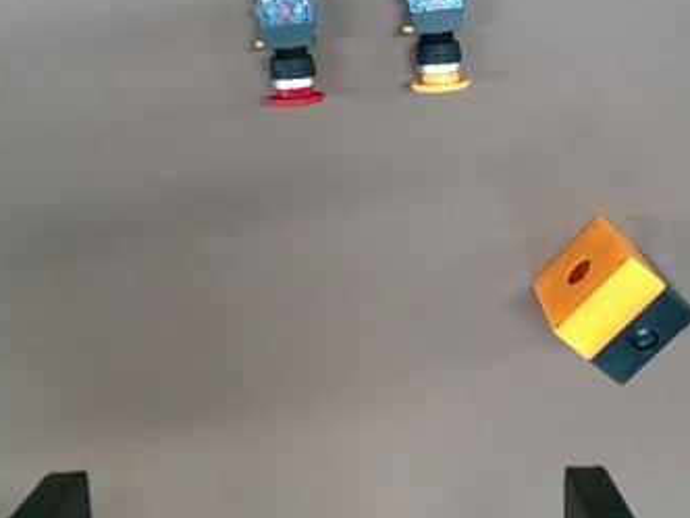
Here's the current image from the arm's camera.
* **pixel column 335, row 125 depth (from camera) (millimetres):** 547
* **pixel column 551, row 458 depth value (millimetres):** 653
* **camera-to-red button distance (millimetres):** 499
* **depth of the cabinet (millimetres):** Not in the image
